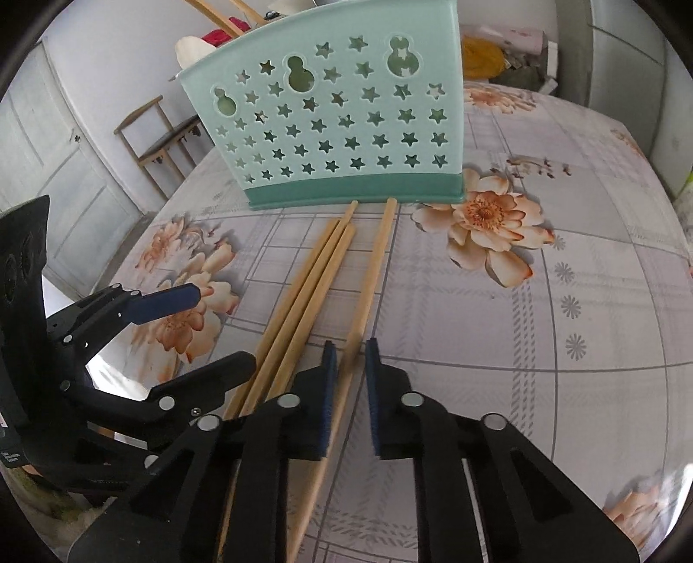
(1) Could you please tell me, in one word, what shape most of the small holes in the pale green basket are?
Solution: Stars
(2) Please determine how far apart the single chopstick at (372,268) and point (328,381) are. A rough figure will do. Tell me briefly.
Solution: Roughly 81 millimetres in a straight line.
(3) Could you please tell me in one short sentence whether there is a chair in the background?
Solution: Yes, there is a wooden chair by the wall.
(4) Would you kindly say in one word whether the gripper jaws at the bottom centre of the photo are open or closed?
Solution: Open
